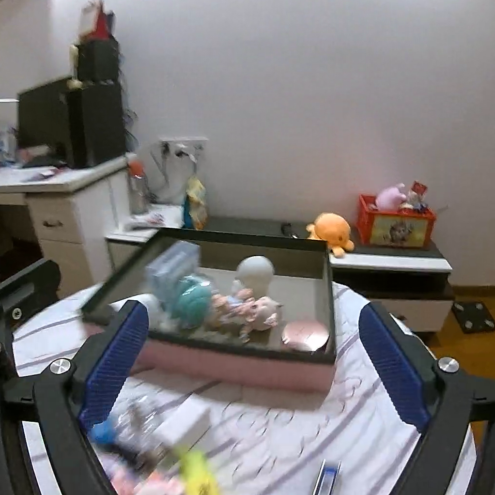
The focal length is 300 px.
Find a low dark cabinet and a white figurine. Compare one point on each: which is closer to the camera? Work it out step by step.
Low dark cabinet: pixel (393, 266), depth ~ 104.4 cm
White figurine: pixel (255, 270), depth ~ 36.2 cm
Depths: 36.2 < 104.4
Answer: white figurine
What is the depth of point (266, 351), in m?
0.250
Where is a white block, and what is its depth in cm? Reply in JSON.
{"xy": [182, 424], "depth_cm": 19.8}
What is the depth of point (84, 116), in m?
1.042
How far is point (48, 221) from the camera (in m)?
1.027
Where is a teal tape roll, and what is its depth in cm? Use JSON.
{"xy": [193, 295], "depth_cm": 34.0}
